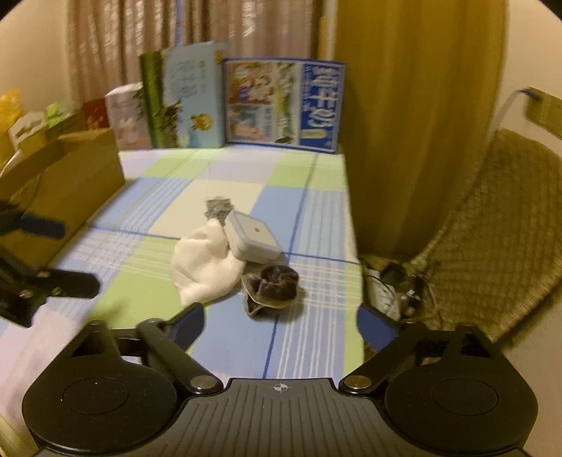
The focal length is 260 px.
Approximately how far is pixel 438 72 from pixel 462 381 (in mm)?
762

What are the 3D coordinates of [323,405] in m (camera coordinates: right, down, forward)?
(0.009, 0.036, 0.050)

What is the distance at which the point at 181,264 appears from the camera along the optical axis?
27.8cm

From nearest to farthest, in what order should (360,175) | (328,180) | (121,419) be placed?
1. (121,419)
2. (328,180)
3. (360,175)

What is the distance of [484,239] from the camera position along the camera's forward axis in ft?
1.701

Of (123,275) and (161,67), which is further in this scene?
(161,67)

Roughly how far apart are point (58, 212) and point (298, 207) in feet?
1.352

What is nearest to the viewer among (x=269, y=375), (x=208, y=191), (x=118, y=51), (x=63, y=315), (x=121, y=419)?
(x=121, y=419)

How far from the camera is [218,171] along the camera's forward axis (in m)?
0.522

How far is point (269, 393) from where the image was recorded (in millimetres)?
54

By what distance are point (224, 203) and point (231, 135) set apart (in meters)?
0.320

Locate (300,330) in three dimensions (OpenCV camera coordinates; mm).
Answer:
(20, 90, 260)

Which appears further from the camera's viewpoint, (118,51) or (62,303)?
(118,51)

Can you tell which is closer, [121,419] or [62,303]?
[121,419]

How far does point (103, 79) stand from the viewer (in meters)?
1.278

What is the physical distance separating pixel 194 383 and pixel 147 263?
0.313 metres

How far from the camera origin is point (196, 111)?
555 millimetres

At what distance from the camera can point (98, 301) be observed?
0.880 ft

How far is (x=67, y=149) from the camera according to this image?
1.457 ft

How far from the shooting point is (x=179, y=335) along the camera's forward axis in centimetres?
9.7

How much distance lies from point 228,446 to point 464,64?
2.778 ft

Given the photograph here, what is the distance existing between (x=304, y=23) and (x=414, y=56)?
35.47 inches

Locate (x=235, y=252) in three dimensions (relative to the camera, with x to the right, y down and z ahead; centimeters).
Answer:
(-5.1, 1.1, 29.8)
